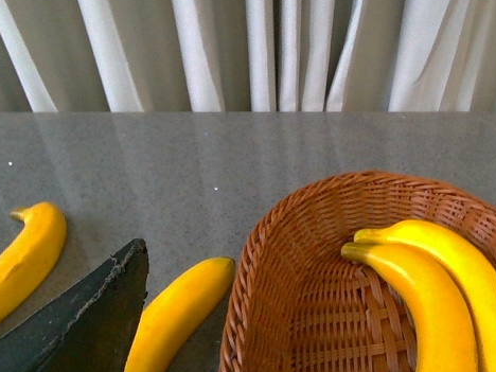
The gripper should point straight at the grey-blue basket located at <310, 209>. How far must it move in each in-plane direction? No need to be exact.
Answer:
There isn't a grey-blue basket in this view.
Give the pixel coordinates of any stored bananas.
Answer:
<431, 324>
